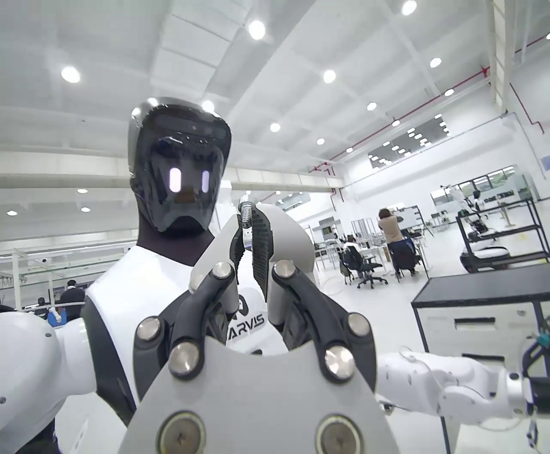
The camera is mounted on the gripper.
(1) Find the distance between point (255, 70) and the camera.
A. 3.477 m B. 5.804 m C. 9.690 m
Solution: A
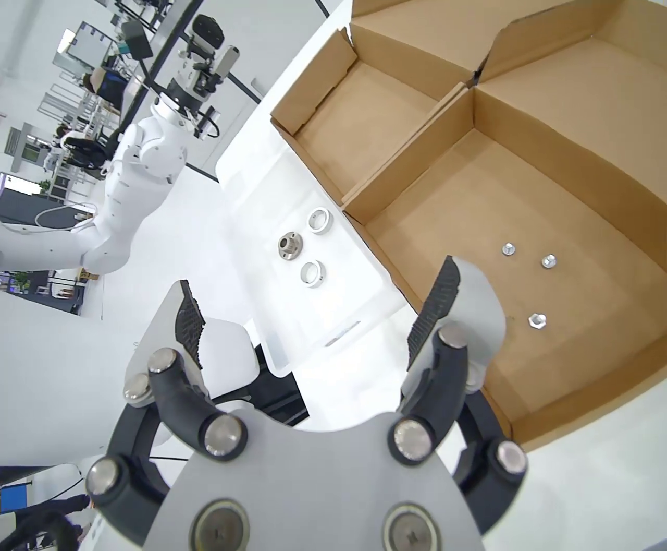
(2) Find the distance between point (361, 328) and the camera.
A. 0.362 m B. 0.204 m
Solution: A
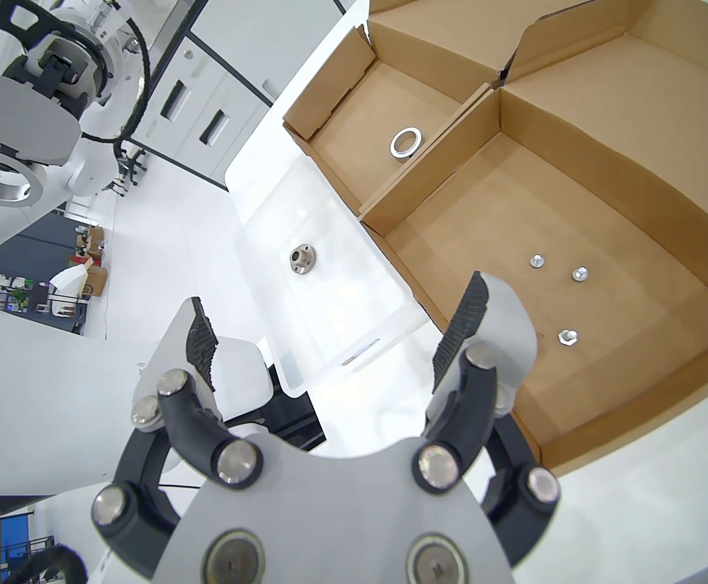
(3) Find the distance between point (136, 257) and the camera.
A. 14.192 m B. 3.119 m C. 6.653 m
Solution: B
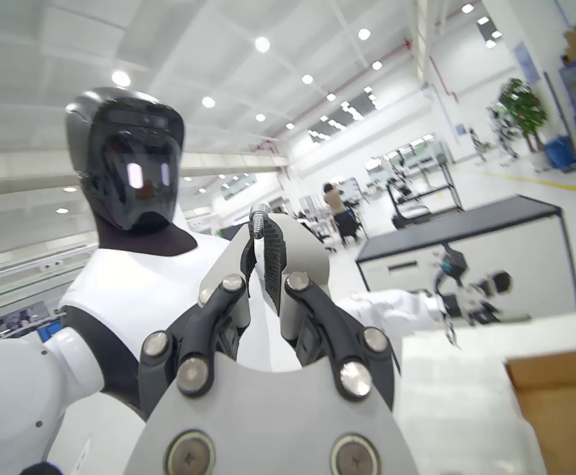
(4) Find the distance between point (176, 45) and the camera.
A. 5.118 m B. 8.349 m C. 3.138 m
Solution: C
